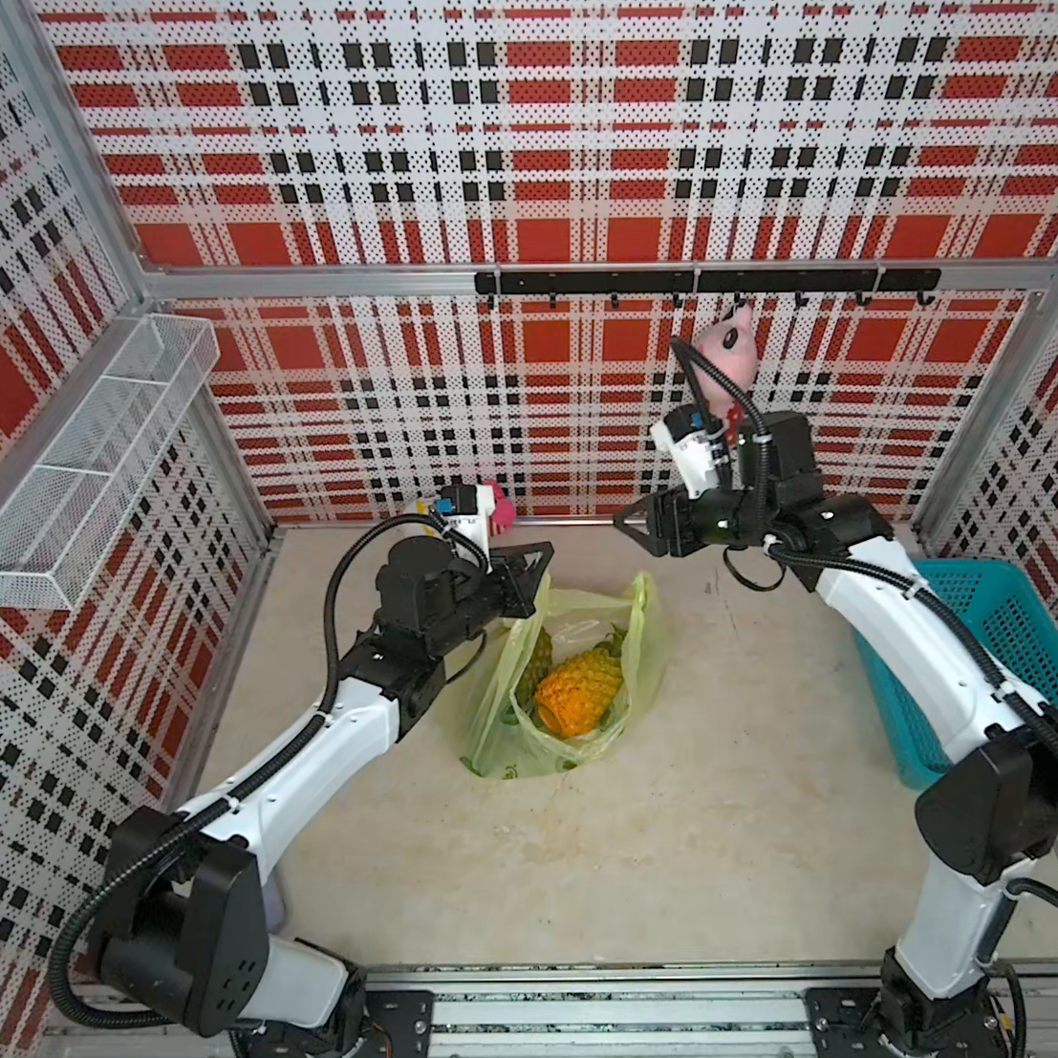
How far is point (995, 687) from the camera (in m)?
0.49
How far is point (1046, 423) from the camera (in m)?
0.97
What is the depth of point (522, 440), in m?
1.17
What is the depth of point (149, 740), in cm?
95.2
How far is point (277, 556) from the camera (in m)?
1.22
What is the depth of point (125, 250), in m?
0.86
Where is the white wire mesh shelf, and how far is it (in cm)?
(48, 545), 69.8 cm
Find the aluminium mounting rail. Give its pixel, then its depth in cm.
(515, 1049), 74.8 cm
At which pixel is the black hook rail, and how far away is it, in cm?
(737, 281), 90.3 cm
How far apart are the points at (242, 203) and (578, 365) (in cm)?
47.9
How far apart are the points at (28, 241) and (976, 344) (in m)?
1.20
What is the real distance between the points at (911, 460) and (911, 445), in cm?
3.4
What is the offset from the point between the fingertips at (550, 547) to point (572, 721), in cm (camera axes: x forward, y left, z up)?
12.1, -2.6, -21.9
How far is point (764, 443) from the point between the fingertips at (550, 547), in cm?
26.9
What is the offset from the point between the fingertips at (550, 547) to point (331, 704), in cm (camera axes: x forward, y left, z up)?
-22.9, 17.0, -14.2
